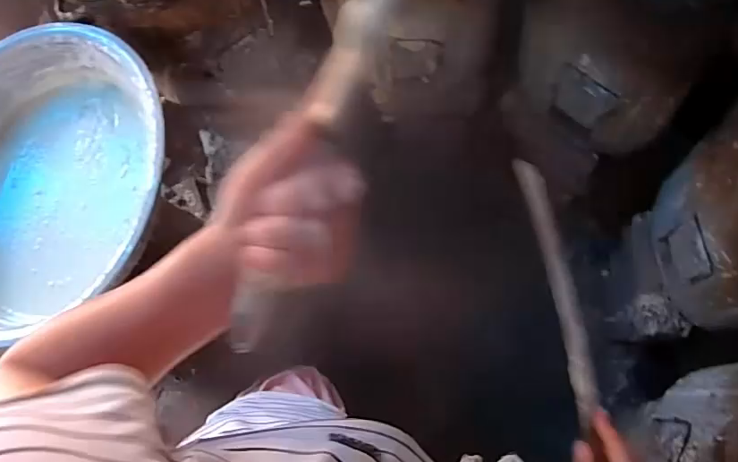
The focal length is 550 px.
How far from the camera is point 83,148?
33.37 inches

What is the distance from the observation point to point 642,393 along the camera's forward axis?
1210 millimetres

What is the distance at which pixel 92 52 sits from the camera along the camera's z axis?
79.8cm

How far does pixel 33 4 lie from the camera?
102.9 cm

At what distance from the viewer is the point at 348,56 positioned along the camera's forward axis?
0.874ft

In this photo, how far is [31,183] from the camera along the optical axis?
33.05 inches

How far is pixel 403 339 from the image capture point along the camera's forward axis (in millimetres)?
1254

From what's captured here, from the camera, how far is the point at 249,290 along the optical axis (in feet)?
1.026

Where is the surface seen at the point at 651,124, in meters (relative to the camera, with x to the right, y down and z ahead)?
(0.548, -0.185, 0.931)

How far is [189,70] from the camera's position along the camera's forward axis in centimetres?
91.5
